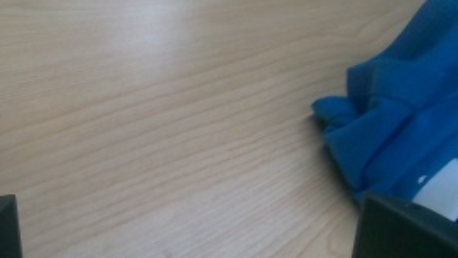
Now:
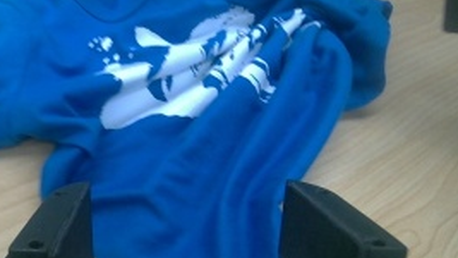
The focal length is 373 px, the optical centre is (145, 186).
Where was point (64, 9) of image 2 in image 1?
out of view
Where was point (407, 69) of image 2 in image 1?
out of view
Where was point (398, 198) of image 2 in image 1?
out of view
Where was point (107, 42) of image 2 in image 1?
out of view
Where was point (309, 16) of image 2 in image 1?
out of view
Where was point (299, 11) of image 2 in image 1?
out of view
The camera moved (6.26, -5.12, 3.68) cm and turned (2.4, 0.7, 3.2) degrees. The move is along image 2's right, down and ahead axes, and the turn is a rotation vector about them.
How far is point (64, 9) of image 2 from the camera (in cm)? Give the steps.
Same point in image 1: out of view, so can't triangulate
Depth ~ 27.1 cm
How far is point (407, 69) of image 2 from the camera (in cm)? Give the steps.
Same point in image 1: out of view, so can't triangulate
Depth ~ 29.0 cm
